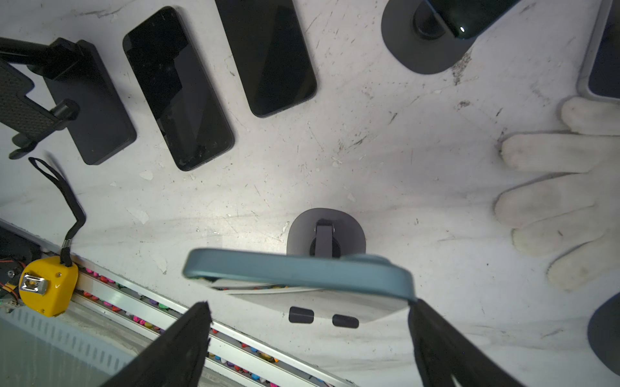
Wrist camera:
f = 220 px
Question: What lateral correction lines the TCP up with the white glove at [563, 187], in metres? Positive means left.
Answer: -0.228

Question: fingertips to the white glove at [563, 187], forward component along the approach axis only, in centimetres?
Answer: 11.3

